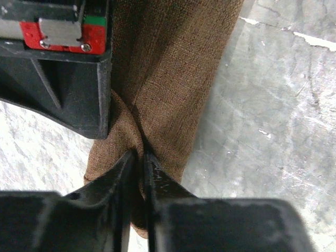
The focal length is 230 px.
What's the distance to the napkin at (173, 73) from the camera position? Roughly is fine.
In this image, the depth of the napkin at (173, 73) is roughly 12 cm.
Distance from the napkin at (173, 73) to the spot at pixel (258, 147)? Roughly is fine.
The spot at pixel (258, 147) and the napkin at (173, 73) sit about 6 cm from each other.
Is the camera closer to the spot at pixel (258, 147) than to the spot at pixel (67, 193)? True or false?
false
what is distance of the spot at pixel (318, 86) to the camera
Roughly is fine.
From the lens, the spot at pixel (318, 86) is about 11 cm away.
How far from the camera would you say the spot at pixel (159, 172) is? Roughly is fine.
The scene depth at the spot at pixel (159, 172) is 11 cm.
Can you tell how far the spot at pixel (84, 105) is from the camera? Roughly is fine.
In this image, the depth of the spot at pixel (84, 105) is roughly 11 cm.
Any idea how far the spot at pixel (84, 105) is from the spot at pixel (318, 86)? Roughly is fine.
distance from the spot at pixel (84, 105) to the spot at pixel (318, 86) is roughly 11 cm
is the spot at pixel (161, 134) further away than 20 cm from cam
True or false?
false
